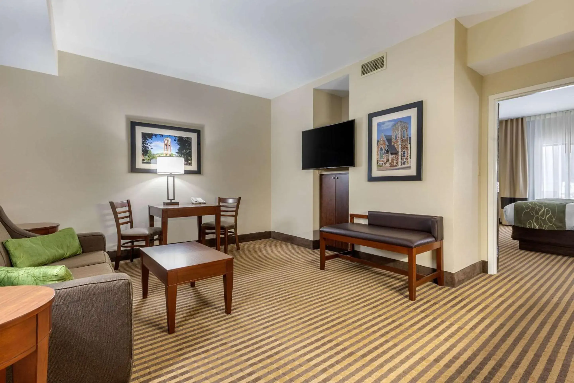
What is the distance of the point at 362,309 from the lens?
7.82ft

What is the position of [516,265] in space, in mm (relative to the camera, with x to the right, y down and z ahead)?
(3055, 976, 3672)

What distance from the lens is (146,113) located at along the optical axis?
408cm

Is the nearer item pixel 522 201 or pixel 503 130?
pixel 522 201

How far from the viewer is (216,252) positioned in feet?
8.15

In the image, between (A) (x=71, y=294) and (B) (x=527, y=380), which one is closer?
(A) (x=71, y=294)

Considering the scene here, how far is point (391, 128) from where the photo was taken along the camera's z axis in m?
3.38

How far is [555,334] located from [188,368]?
2.54 metres

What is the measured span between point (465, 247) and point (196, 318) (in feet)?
9.48

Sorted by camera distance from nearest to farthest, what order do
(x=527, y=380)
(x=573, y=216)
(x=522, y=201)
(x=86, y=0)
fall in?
(x=527, y=380)
(x=86, y=0)
(x=573, y=216)
(x=522, y=201)

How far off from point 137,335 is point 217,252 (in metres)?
0.83

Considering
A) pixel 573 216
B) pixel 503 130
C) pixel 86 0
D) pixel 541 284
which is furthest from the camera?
pixel 503 130

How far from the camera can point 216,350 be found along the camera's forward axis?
71.2 inches

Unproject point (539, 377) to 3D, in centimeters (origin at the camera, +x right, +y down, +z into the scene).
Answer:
(142, 105, 155)

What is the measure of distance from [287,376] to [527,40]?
3.51m

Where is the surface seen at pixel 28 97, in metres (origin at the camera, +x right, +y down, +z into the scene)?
(-3.07, -1.11, 3.28)

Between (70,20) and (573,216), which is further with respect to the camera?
(573,216)

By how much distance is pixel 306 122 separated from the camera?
4.66 meters

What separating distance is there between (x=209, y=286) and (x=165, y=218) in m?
1.12

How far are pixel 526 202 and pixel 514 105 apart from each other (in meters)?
2.49

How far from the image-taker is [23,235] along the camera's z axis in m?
2.35

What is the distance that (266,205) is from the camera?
17.7ft

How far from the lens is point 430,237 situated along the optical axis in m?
2.76
